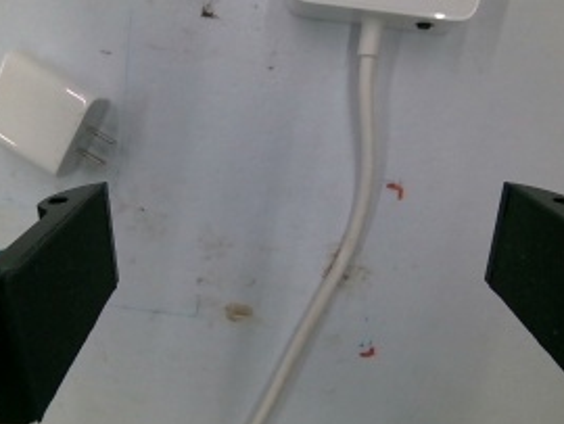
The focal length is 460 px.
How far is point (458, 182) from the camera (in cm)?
24.0
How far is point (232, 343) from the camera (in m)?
0.26
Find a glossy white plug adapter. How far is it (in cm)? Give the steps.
Location: (40, 115)
Endpoints: (27, 157), (69, 83)
Size in the image = √((69 − 27)² + (157 − 83)²) = 85 px
Actual size ≈ 4.3 cm
Distance from the camera = focal length × actual size / size in the image = 460 × 4.3 / 85 = 23.3 cm
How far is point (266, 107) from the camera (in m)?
0.24
